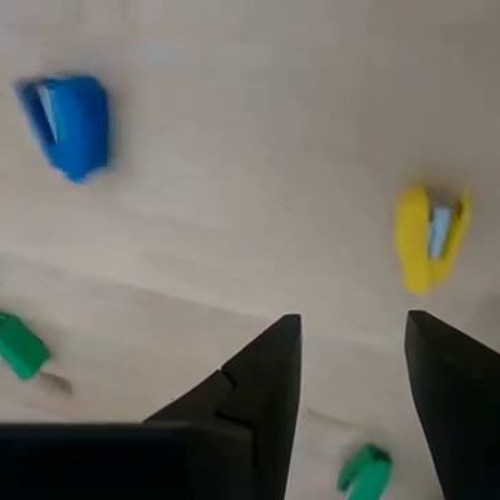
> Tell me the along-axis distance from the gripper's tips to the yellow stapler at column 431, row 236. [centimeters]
6 cm
